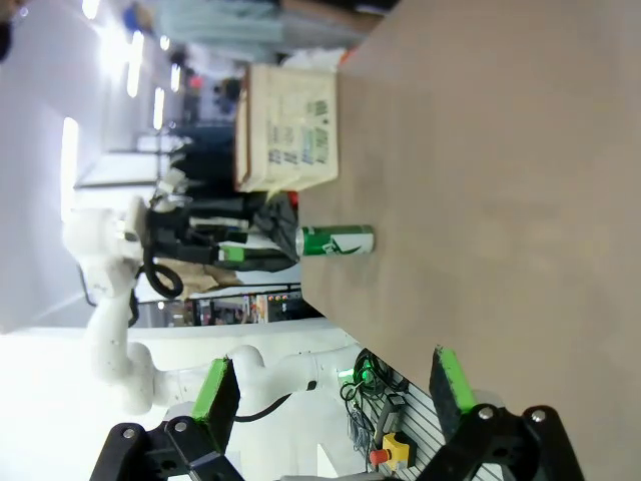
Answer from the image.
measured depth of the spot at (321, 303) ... 98.2 cm
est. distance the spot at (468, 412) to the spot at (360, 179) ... 63.5 cm
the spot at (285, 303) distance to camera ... 322.3 cm
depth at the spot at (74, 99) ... 258.6 cm
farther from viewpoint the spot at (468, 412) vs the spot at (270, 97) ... The spot at (270, 97)
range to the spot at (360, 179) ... 70.6 cm
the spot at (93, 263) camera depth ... 55.1 cm
